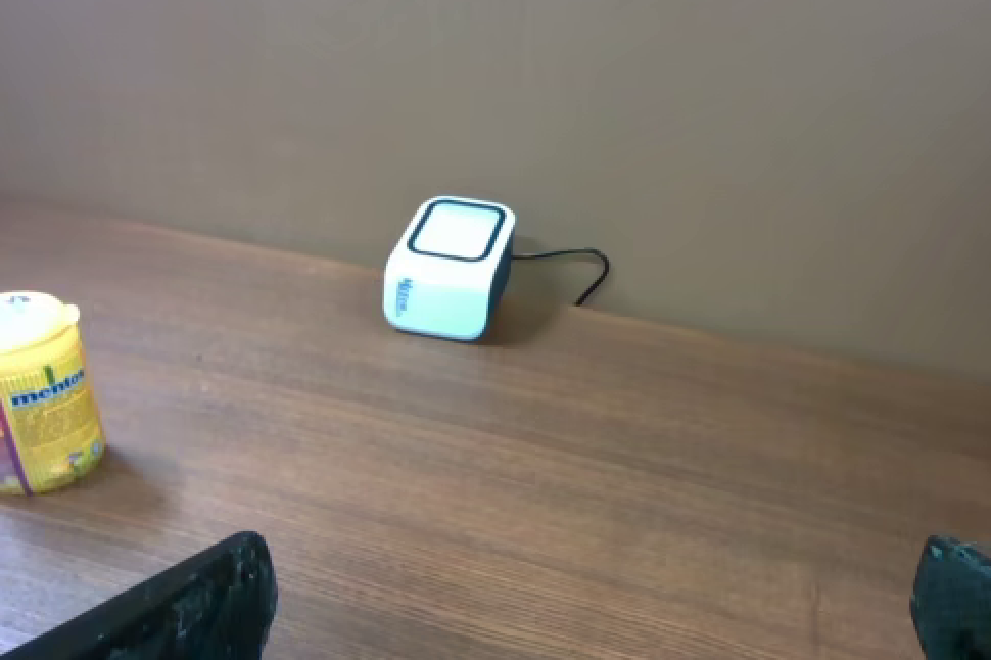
- In the approach direction, what's the distance between the fingertips and the can at 25,415? Reply in plain English.
- Ignoring sideways offset, the can at 25,415 is ahead of the fingertips along the gripper's pointing direction by 20.1 cm.
- For alignment with the can at 25,415, is a rightward move of the end effector required?
- no
